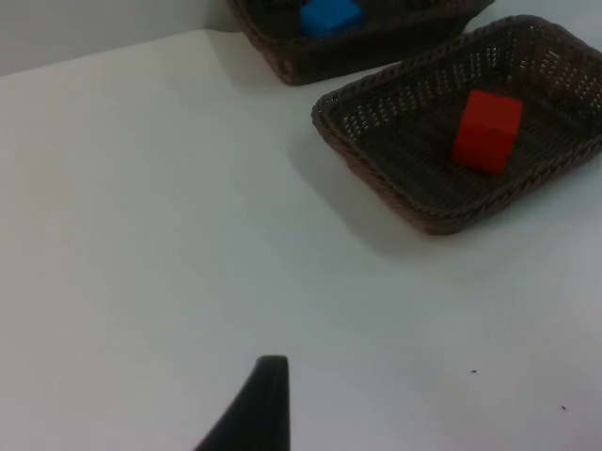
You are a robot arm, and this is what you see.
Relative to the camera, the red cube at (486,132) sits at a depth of 51.1 cm.
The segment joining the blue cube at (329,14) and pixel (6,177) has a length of 37.5 cm.
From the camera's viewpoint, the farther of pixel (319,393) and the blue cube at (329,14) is the blue cube at (329,14).
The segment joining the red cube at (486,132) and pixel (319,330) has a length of 23.1 cm.
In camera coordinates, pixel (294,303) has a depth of 47.0 cm.
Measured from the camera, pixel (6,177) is 57.7 cm away.
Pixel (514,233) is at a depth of 51.3 cm.
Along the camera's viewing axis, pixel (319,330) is 45.4 cm out.
